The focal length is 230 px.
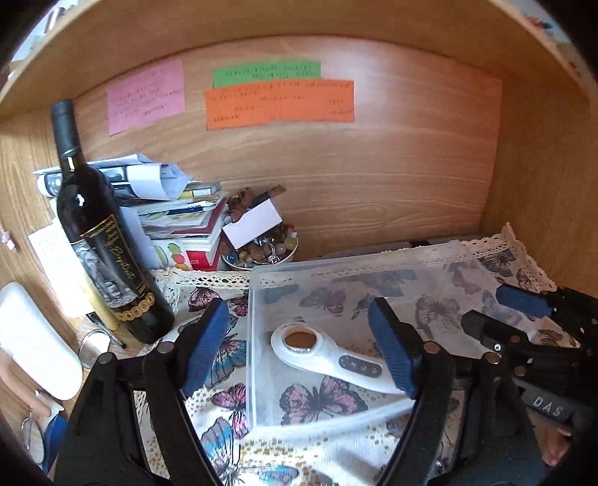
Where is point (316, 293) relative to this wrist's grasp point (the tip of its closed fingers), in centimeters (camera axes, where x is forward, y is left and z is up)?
(15.8, -2.3, -3.1)

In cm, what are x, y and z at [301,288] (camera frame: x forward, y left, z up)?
(29.5, -0.2, -6.1)

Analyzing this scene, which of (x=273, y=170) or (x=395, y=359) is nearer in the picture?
(x=395, y=359)

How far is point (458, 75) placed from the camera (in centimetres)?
23.2

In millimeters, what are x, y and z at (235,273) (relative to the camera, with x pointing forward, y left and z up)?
(273, 78, -39)

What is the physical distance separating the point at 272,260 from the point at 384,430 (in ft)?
0.749

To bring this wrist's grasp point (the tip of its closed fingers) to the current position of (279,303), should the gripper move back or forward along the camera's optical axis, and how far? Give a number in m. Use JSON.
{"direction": "forward", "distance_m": 0.145}

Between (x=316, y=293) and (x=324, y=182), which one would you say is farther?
(x=324, y=182)

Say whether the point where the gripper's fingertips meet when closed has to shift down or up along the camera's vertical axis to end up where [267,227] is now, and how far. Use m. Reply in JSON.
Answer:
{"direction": "up", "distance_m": 0.052}

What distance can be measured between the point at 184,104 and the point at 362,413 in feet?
1.360

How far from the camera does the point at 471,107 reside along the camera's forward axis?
26.2cm

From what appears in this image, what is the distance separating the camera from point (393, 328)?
0.281 ft

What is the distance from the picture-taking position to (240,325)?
0.243 meters

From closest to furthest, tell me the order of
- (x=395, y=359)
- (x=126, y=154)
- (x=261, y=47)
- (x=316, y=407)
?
(x=395, y=359)
(x=316, y=407)
(x=261, y=47)
(x=126, y=154)

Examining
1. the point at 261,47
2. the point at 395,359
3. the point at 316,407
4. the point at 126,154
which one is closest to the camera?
the point at 395,359

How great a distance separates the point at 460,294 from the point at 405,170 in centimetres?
20.9

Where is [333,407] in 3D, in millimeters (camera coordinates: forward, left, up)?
(164, -30, -147)

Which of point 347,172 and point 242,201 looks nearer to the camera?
point 242,201

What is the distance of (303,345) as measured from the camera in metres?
0.187

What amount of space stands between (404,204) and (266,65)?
0.306 m

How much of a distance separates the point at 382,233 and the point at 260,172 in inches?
9.10

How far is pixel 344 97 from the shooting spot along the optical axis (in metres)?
0.267

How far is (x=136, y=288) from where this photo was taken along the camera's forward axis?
19.5 cm

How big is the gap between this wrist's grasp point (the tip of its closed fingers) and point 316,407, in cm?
11.8

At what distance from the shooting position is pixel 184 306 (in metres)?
0.264

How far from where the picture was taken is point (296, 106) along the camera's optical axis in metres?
0.271

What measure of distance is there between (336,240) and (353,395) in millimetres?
258
